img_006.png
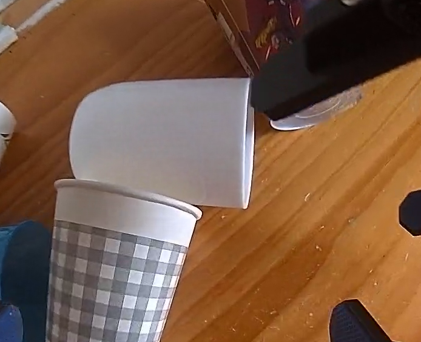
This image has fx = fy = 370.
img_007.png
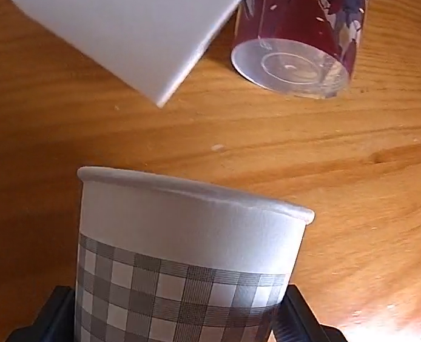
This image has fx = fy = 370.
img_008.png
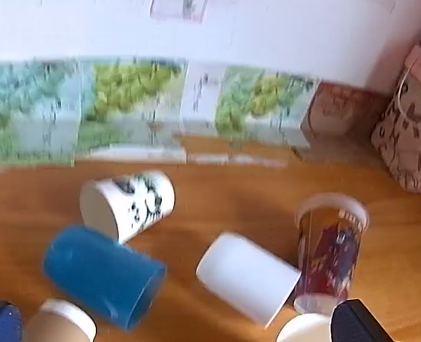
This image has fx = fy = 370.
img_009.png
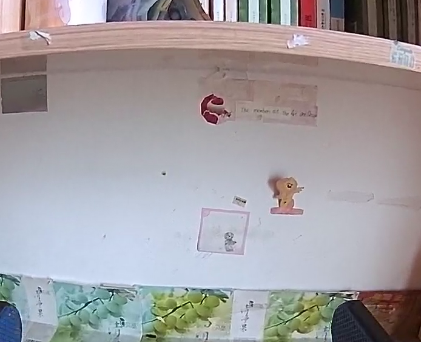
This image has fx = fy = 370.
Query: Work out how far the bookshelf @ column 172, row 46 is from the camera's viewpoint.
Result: Somewhere near 8.2 in.
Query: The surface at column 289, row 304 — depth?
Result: Around 22.5 in.
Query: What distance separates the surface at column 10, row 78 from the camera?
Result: Its depth is about 19.4 in.
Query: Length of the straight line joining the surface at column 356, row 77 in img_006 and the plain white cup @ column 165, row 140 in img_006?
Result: Just about 4.3 in.
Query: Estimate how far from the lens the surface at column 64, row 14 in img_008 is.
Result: Maybe 16.7 in.
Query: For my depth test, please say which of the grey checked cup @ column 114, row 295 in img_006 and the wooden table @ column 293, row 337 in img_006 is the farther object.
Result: The wooden table sits farther back.
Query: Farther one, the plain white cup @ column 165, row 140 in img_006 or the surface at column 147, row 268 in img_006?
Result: Looks like the plain white cup @ column 165, row 140 in img_006.
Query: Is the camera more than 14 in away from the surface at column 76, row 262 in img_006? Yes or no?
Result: no
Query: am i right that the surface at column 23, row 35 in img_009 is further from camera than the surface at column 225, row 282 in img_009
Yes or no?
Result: no
